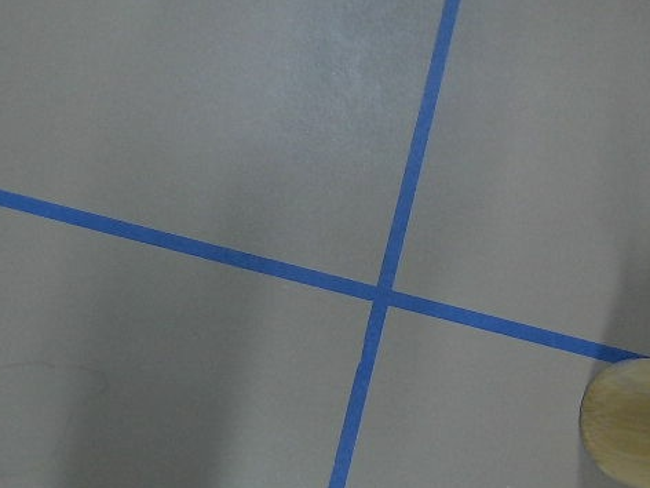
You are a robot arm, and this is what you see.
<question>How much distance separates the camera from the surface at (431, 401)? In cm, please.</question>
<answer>40.1</answer>
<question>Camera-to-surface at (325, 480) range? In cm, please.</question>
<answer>38.8</answer>
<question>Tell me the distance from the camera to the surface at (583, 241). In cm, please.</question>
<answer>42.6</answer>
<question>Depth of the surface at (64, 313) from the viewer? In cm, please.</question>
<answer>39.3</answer>
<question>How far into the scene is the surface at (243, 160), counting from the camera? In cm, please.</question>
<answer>41.8</answer>
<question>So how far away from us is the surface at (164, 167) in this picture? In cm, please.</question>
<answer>41.3</answer>
